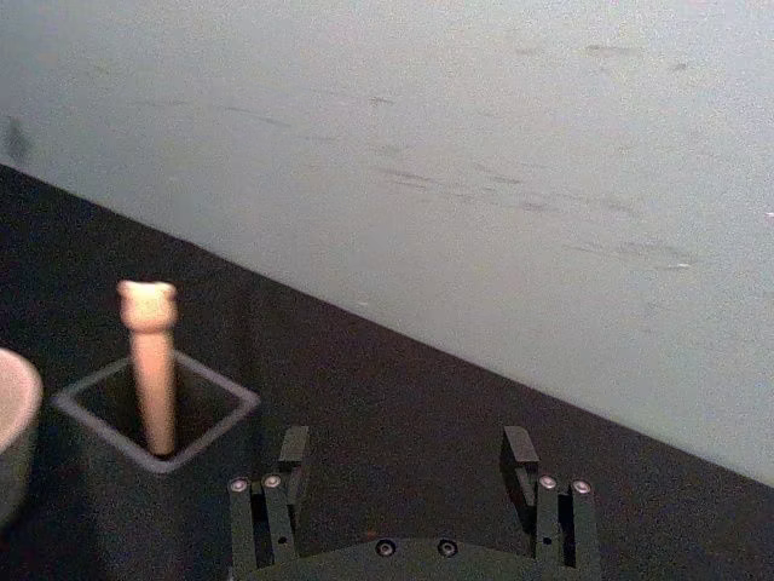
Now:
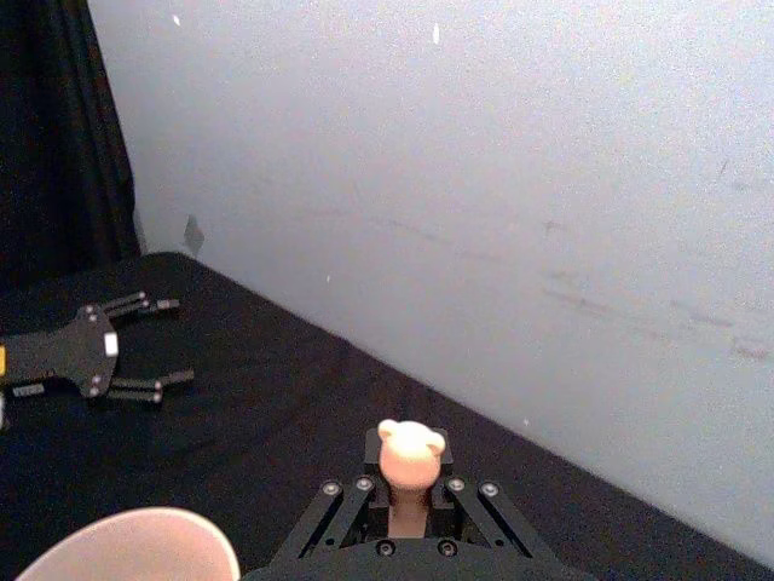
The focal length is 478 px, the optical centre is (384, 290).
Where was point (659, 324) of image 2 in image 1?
[466, 189]
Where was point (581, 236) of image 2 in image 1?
[402, 109]
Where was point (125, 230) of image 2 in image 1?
out of view
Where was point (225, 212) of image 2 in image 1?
[52, 111]
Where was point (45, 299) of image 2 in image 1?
out of view
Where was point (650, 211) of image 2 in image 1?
[456, 80]
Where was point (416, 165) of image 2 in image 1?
[255, 45]
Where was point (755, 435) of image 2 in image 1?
[536, 281]
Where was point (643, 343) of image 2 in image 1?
[454, 208]
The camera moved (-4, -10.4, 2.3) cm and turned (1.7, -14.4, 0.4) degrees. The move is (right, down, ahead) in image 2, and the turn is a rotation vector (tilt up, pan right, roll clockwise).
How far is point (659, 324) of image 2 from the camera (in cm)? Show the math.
Same point in image 1: (466, 189)
Lens distortion: small
Corrected for the turn = (466, 189) rotated by (-1.7, 14.4, -0.4) degrees = (596, 195)
Disparity in y = 195 - 324 = -129 px
Pixels from centre = 195 - 290 = -95 px
Depth = (focal length * move down - pixels from centre * move ahead) / disparity = (478 * (-10.4) - (-95) * 2.3) / (-129) = (-4971.2 - (-218.5)) / (-129) = -4752.7 / (-129) = 36.8 cm
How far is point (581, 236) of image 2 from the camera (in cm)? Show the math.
Same point in image 1: (402, 109)
Lens distortion: small
Corrected for the turn = (402, 109) rotated by (-1.7, 14.4, -0.4) degrees = (524, 117)
Disparity in y = 117 - 236 = -119 px
Pixels from centre = 117 - 290 = -173 px
Depth = (focal length * move down - pixels from centre * move ahead) / disparity = (478 * (-10.4) - (-173) * 2.3) / (-119) = (-4971.2 - (-397.9)) / (-119) = -4573.3 / (-119) = 38.4 cm
